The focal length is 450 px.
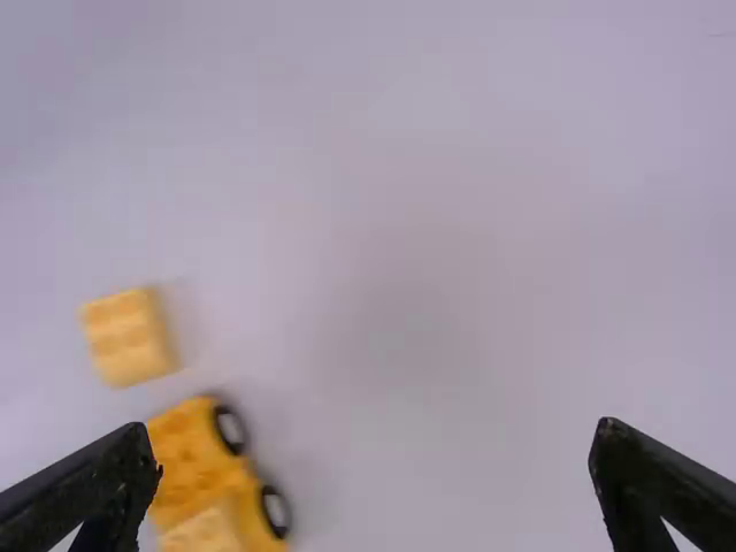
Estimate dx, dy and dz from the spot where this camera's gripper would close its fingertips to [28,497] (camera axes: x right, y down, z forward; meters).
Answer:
(-0.049, -0.004, -0.031)

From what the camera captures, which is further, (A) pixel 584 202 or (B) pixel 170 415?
(A) pixel 584 202

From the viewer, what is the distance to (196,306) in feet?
0.78

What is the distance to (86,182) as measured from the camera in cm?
23.8

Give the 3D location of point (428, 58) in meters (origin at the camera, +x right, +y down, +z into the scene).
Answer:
(0.031, -0.119, 0.238)

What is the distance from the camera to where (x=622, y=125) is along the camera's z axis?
0.24 m

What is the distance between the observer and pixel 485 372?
23.9cm

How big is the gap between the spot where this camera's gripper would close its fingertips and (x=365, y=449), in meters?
0.15

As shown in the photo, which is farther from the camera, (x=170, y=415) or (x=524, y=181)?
(x=524, y=181)

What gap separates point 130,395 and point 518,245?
0.723ft

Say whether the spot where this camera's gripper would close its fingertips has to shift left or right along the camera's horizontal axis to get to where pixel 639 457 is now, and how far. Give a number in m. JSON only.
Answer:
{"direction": "right", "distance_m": 0.046}

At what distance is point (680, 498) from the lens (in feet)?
0.22

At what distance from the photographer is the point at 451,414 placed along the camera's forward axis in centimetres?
23.9

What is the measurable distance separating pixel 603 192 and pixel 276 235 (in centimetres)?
17.5

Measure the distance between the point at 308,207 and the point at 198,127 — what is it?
7.3 centimetres

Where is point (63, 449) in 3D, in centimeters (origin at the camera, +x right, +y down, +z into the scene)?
(-16.3, 8.9, 23.8)

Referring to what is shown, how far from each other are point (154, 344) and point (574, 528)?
23.8 centimetres

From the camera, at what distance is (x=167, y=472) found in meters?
0.22

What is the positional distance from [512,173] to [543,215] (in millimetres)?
28

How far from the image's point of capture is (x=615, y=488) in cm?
8.5

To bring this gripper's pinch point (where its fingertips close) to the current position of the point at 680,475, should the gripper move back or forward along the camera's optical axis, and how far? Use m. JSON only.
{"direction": "back", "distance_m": 0.027}

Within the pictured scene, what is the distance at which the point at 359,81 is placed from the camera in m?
0.24

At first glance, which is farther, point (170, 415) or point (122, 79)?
point (122, 79)

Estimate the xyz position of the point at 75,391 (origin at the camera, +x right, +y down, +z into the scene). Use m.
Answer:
(-0.157, 0.059, 0.238)

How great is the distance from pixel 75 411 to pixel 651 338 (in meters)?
0.31
